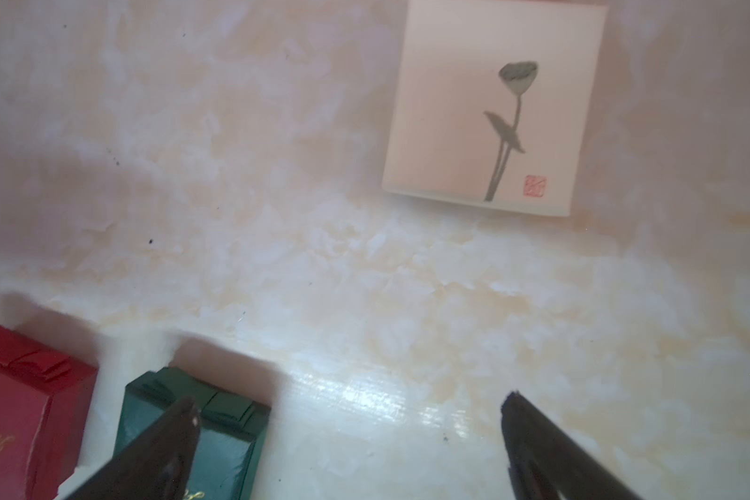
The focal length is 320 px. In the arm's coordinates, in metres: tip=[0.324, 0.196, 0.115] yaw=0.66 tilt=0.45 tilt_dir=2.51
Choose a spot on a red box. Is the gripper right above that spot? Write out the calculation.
Red box: pixel (5, 416)
Going straight down, the gripper lands at: (370, 318)
Error right in the picture ≈ -0.223 m
Error up in the picture ≈ -0.059 m
Picture right, in the arm's axes = (cos(yaw), sin(yaw)) = (cos(0.66), sin(0.66)) = (0.790, 0.613)
Picture up, in the arm's axes = (-sin(yaw), cos(yaw)) = (-0.613, 0.790)
Move = error right × picture right + error up × picture up = -0.223 × (0.790, 0.613) + (-0.059) × (-0.613, 0.790) = (-0.140, -0.183) m
Target = tip + move = (0.324, 0.196) + (-0.140, -0.183) = (0.184, 0.013) m
Distance to move = √((-0.140)² + (-0.183)²) = 0.230 m
Lined up (within 0.02 m)? 0.230 ≥ 0.02, so no
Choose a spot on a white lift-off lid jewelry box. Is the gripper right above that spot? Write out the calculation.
White lift-off lid jewelry box: pixel (492, 104)
Going straight down, the gripper lands at: (370, 318)
Error right in the picture ≈ 0.059 m
Error up in the picture ≈ 0.109 m
Picture right, in the arm's axes = (cos(yaw), sin(yaw)) = (cos(0.66), sin(0.66)) = (0.790, 0.613)
Picture up, in the arm's axes = (-sin(yaw), cos(yaw)) = (-0.613, 0.790)
Move = error right × picture right + error up × picture up = 0.059 × (0.790, 0.613) + 0.109 × (-0.613, 0.790) = (-0.020, 0.122) m
Target = tip + move = (0.324, 0.196) + (-0.020, 0.122) = (0.304, 0.318) m
Distance to move = √((-0.020)² + 0.122²) = 0.124 m
Lined up (within 0.02 m)? 0.124 ≥ 0.02, so no
